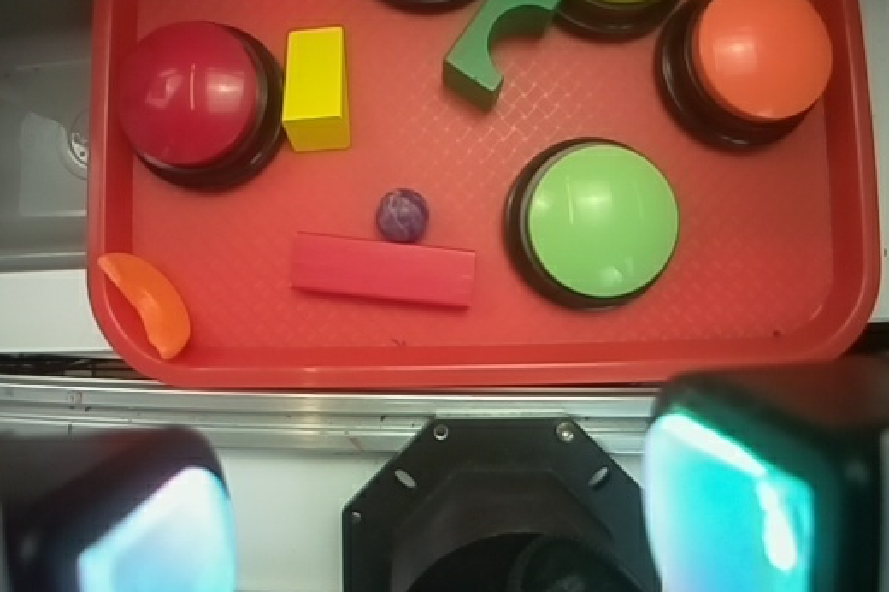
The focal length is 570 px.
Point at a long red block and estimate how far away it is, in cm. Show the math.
Pixel: (385, 269)
Endpoints: (293, 261), (474, 281)
Apparent size = sqrt((474 - 293)^2 + (281 - 261)^2) = 182 px
Actual size ≈ 9.0 cm
Depth = focal length * actual size / apparent size = 570 * 9.0 / 182 = 28.2 cm
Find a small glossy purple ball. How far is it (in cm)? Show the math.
Pixel: (402, 214)
Endpoints: (402, 189), (402, 242)
Apparent size = 242 - 189 = 53 px
Actual size ≈ 2.5 cm
Depth = focal length * actual size / apparent size = 570 * 2.5 / 53 = 26.9 cm
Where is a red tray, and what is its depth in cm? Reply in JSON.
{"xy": [782, 305], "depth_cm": 29.3}
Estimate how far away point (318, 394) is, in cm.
28.0
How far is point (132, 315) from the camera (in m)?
0.275
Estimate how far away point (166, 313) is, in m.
0.272
